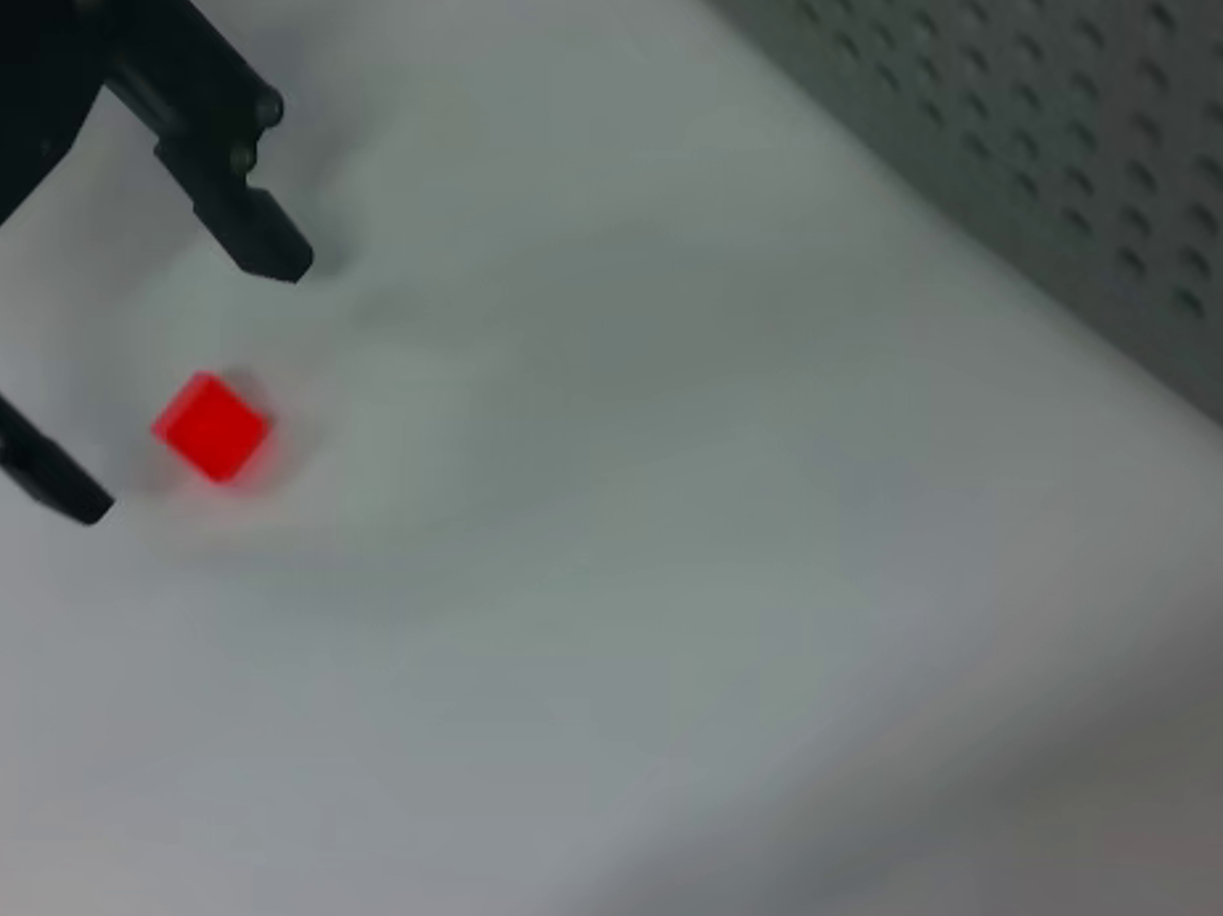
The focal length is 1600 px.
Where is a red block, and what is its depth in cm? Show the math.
Position in the image: (213, 427)
Edge pixels: (178, 398), (250, 459)
Apparent span = √((250 − 178)² + (459 − 398)²) = 94 px
Actual span ≈ 1.9 cm
Distance from the camera = focal length × actual span ÷ apparent span = 1600 × 1.9 ÷ 94 = 32.3 cm
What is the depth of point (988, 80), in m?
0.237
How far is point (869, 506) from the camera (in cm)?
27.3
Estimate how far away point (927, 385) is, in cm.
27.9
